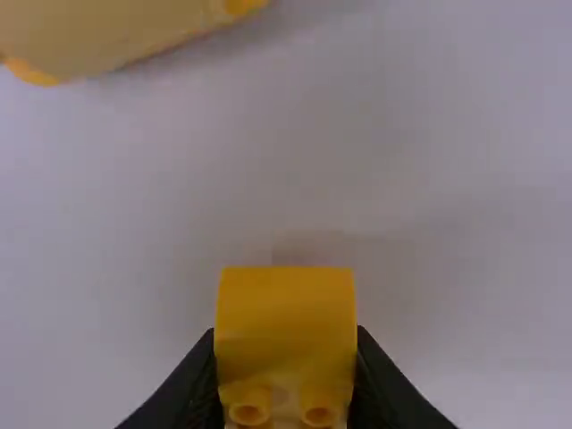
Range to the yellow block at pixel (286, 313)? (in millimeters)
about 79 mm
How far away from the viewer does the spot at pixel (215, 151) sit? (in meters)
about 0.090 m
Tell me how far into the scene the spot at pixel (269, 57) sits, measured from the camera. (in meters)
about 0.081 m
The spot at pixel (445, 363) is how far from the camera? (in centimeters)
about 12.4 cm
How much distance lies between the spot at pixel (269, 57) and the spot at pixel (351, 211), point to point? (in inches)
about 1.8 in
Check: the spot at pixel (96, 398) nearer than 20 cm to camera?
yes
